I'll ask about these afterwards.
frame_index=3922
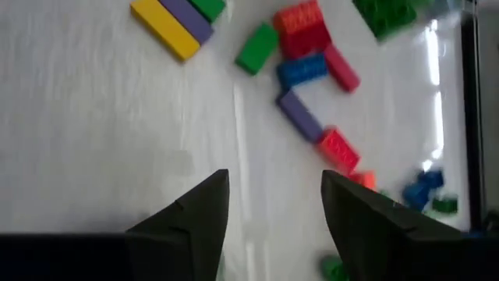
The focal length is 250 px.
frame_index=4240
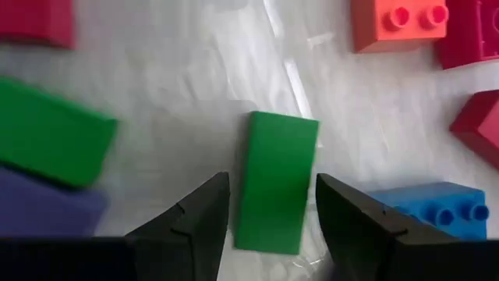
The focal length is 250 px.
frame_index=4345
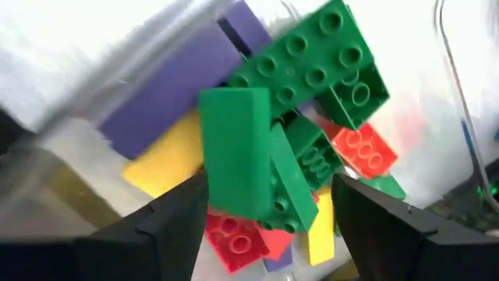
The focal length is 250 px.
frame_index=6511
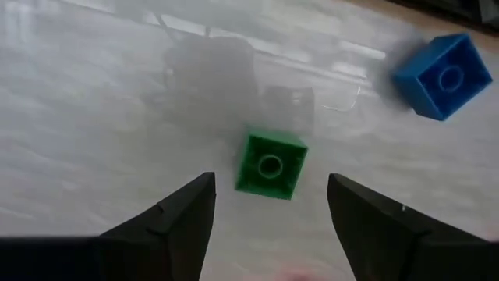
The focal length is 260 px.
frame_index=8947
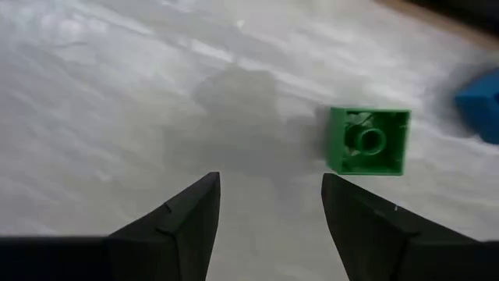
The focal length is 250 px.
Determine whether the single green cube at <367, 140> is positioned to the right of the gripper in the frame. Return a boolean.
True

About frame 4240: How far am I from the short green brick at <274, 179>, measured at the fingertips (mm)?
5

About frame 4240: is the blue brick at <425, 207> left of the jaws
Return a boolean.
False

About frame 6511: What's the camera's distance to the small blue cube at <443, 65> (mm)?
130

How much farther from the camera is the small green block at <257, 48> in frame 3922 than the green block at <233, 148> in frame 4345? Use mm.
190

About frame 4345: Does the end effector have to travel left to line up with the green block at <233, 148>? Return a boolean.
True

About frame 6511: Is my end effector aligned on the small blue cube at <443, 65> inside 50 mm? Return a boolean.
False

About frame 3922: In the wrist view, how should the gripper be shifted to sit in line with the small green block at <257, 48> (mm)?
left by 1; up by 52

